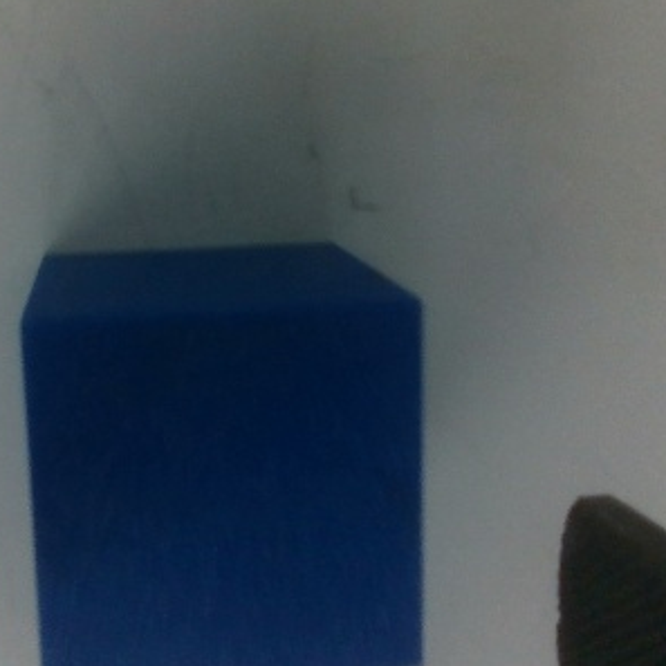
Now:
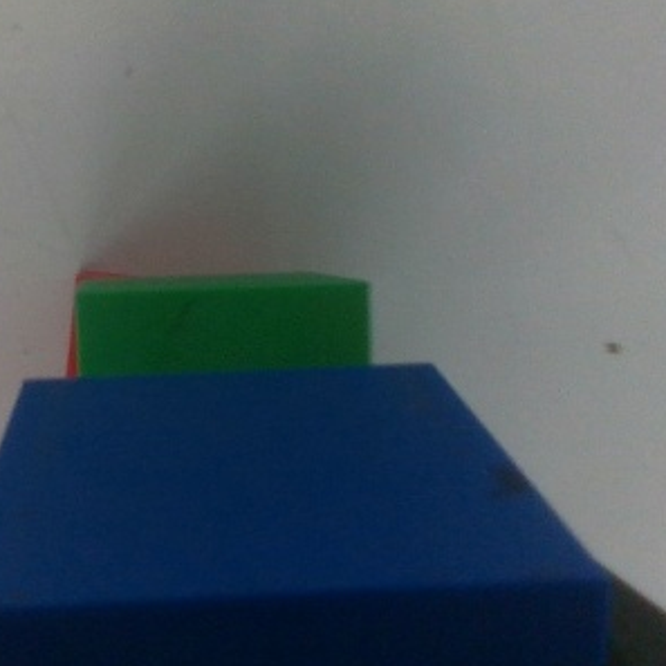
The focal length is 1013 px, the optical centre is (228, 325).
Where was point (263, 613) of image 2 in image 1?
moved
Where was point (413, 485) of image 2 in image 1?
moved
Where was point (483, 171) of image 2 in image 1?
out of view
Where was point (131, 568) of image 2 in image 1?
on the gripper
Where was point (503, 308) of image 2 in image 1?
out of view
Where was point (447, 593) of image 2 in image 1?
on the gripper
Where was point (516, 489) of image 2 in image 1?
on the gripper
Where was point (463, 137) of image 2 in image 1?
out of view
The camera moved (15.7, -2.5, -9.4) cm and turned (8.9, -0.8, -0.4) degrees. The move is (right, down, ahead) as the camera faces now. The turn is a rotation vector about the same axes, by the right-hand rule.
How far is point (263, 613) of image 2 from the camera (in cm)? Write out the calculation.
Match in image 1: it moved, so can't triangulate
Estimated depth ≈ 10.2 cm
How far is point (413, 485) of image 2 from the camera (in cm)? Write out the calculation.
Match in image 1: it moved, so can't triangulate
Estimated depth ≈ 12.5 cm
